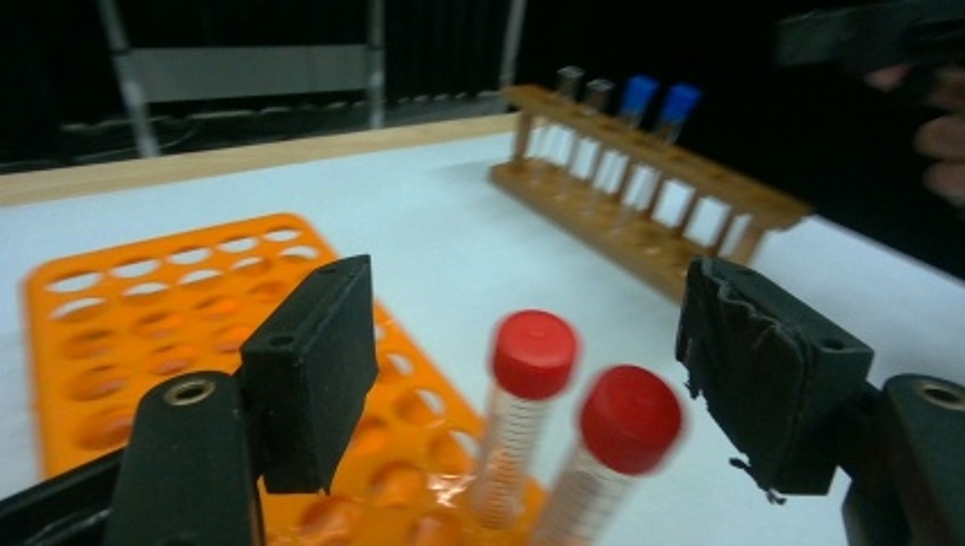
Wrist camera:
(1) Ignore everything else; how wide is the red screw cap near (533, 356)?
Solution: Width-wise, the red screw cap near (533, 356) comes in at 1.8 centimeters.
(2) Taking depth into account, what's the distance between the red screw cap near (533, 356) and the wooden rack near (652, 246)?
Solution: The wooden rack near (652, 246) lies at a distance from the red screw cap near (533, 356) of about 28.8 centimeters.
(3) closest to cam between the red screw cap near (533, 356) and the wooden rack near (652, 246)?
Solution: Measured from the camera, the closer of the red screw cap near (533, 356) and the wooden rack near (652, 246) is the red screw cap.
